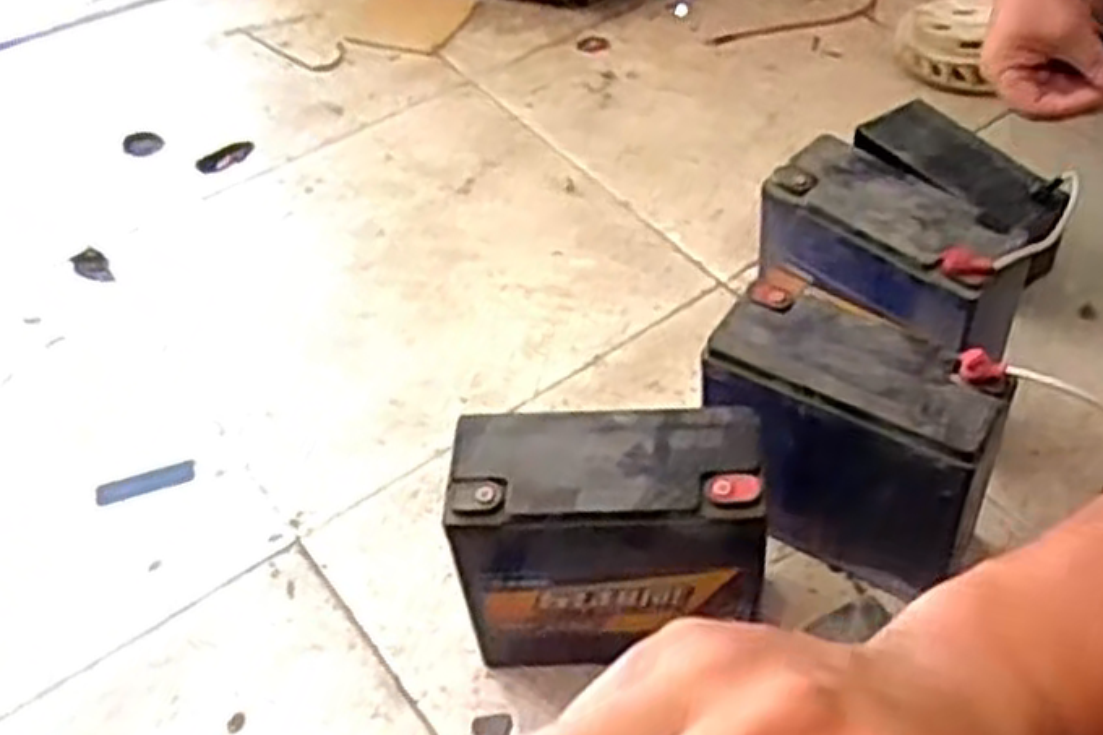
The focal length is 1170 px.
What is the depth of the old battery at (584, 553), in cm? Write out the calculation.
Edges: (443, 532), (766, 532)
Physical size ≈ 20.0 cm
Size in the image = 766 - 443 = 323 px
Depth = focal length × physical size / size in the image = 1170 × 20.0 / 323 = 72.4 cm
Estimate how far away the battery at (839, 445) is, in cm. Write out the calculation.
Edges: (700, 370), (983, 501)
Physical size ≈ 20.4 cm
Size in the image = √((983 - 700)² + (501 - 370)²) = 312 px
Depth = focal length × physical size / size in the image = 1170 × 20.4 / 312 = 76.5 cm
